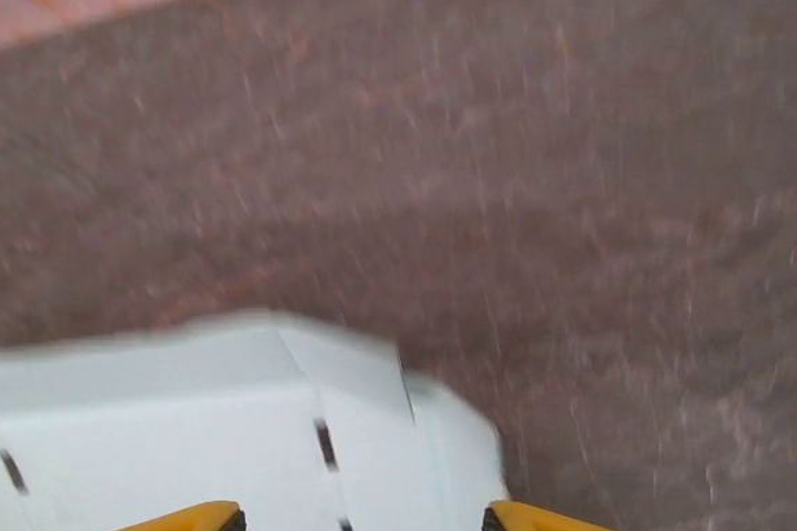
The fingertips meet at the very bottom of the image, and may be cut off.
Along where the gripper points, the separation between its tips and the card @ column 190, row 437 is 4.1 inches.
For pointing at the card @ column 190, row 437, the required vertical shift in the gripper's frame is down.
